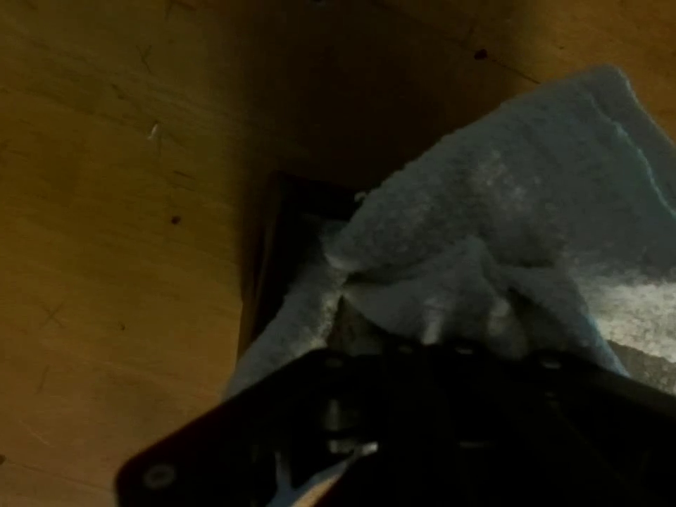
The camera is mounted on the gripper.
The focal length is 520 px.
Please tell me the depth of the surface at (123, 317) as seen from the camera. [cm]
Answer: 27.5 cm
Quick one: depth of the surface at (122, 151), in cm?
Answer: 25.6 cm
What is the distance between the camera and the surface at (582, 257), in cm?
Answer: 14.0 cm
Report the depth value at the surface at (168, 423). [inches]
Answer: 11.5 in
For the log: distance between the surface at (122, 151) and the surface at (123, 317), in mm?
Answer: 88 mm
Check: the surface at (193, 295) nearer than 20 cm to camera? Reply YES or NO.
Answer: NO
